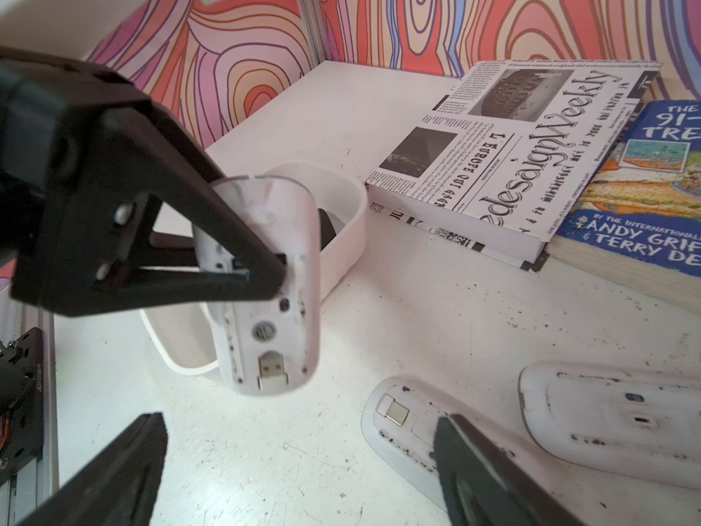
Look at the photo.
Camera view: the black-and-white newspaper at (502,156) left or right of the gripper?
right
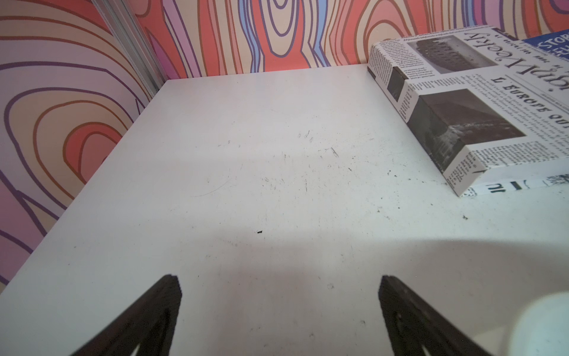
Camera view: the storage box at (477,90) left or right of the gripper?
right
